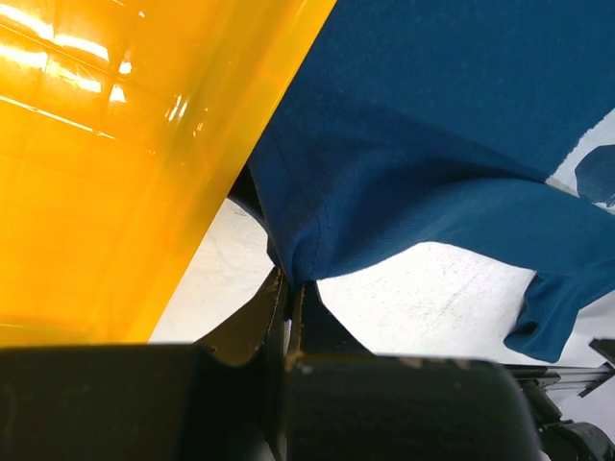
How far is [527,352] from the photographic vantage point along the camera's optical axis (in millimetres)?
499

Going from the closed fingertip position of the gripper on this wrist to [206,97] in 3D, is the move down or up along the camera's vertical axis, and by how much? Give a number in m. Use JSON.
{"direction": "up", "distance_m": 0.078}

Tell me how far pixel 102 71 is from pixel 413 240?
21.4 centimetres

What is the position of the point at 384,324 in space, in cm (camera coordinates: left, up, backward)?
(-7.8, -8.8, -37.1)

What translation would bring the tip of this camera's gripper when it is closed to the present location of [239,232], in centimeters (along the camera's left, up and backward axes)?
(3.7, 1.8, -9.4)

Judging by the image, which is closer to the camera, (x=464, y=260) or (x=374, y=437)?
(x=374, y=437)

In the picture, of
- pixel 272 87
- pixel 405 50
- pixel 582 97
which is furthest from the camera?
pixel 582 97

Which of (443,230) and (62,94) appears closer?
(62,94)

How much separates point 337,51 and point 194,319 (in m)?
0.206

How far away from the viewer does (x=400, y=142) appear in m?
0.243

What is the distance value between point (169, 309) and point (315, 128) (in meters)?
0.161

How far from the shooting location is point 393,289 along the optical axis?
337 millimetres

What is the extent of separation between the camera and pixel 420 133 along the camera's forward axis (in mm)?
242

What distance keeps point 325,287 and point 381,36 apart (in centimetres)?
18.6

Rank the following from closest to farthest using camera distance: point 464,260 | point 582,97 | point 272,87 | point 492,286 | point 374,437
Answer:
point 374,437 < point 272,87 < point 582,97 < point 464,260 < point 492,286

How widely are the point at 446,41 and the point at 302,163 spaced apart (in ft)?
0.337

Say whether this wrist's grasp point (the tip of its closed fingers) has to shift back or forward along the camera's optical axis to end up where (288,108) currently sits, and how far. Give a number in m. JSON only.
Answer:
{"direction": "forward", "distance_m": 0.054}

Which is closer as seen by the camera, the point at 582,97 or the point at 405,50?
the point at 405,50

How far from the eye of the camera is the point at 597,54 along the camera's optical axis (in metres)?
0.239

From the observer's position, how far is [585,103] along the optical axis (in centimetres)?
26.3

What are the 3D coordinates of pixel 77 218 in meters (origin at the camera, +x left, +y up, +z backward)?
(0.120, 0.009, -0.198)

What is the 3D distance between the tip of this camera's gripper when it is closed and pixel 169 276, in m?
0.057

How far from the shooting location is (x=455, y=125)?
244 millimetres

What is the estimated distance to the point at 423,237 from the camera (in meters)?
0.283

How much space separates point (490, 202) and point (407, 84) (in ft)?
0.418

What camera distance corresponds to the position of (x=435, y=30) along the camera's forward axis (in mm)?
198

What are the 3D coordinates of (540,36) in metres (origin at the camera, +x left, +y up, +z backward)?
(-0.138, 0.116, -0.219)
